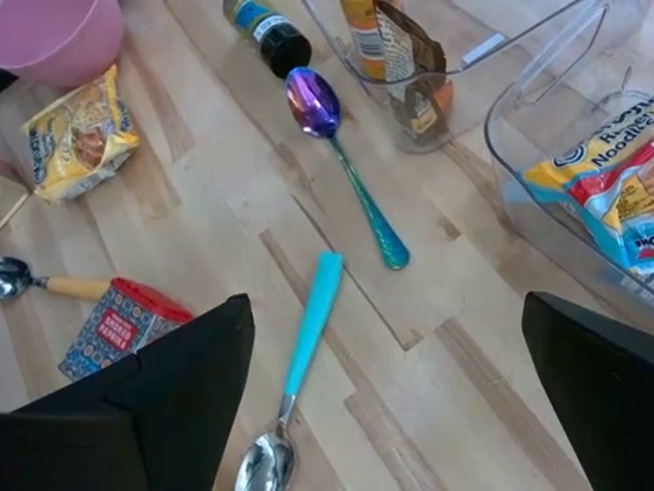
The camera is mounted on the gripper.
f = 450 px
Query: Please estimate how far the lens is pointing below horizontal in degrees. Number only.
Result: 63
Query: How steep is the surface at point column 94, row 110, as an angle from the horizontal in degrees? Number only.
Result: 17
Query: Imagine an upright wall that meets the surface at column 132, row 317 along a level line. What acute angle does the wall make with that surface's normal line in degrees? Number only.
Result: 5
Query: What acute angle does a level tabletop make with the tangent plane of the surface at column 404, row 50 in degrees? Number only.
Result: 77
